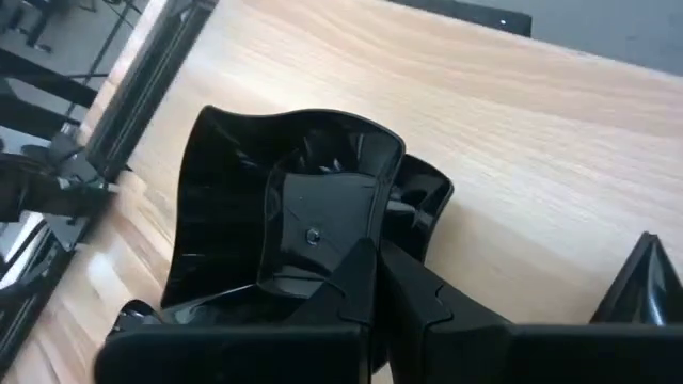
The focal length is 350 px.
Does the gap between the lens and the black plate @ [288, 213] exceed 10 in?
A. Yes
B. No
B
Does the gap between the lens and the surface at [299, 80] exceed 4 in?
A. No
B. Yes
B
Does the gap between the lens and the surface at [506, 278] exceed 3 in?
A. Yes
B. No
A
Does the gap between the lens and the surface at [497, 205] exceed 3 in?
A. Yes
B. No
A
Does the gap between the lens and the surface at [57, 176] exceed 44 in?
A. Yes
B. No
B
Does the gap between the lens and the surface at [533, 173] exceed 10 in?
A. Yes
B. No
B
